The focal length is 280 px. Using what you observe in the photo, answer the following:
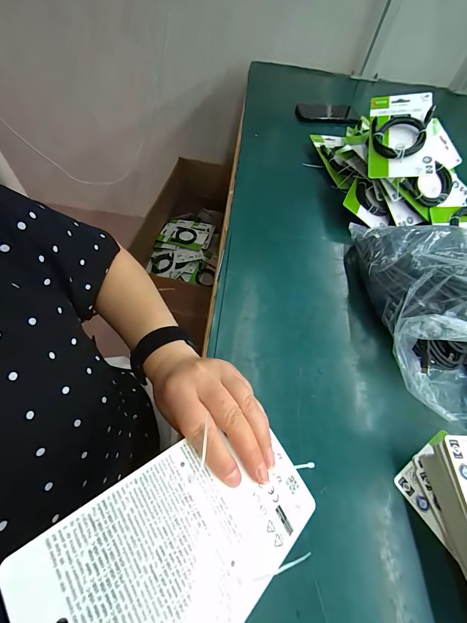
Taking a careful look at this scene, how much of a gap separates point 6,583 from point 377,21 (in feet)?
5.508

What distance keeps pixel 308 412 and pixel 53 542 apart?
275 mm

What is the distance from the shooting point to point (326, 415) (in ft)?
1.130

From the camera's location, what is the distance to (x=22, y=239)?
0.214m

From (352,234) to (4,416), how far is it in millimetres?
532

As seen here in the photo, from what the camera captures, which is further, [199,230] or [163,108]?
[163,108]

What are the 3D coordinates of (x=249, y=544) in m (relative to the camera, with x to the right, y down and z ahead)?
(0.010, 0.150, 0.181)

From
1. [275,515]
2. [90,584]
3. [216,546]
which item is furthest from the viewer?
[275,515]

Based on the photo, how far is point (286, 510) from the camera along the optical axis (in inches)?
8.22

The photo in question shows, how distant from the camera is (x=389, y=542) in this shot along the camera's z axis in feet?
0.938

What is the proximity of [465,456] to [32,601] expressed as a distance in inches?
13.99

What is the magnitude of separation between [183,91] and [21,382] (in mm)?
1490

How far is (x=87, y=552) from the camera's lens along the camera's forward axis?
0.462 ft

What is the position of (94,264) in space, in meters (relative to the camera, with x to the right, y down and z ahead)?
(-0.152, -0.052, 0.309)

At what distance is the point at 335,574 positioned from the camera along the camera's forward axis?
0.266 meters

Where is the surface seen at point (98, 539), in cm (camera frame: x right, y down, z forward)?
(-7.0, 11.8, 14.5)

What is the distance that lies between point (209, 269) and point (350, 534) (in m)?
0.870

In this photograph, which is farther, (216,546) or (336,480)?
(336,480)

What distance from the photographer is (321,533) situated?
0.927 ft

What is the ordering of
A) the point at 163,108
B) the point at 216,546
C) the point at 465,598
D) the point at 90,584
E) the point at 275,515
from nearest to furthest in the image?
the point at 90,584 < the point at 216,546 < the point at 275,515 < the point at 465,598 < the point at 163,108

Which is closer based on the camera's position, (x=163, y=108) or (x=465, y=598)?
(x=465, y=598)

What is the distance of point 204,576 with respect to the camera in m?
0.159

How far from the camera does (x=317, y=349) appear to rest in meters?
0.391
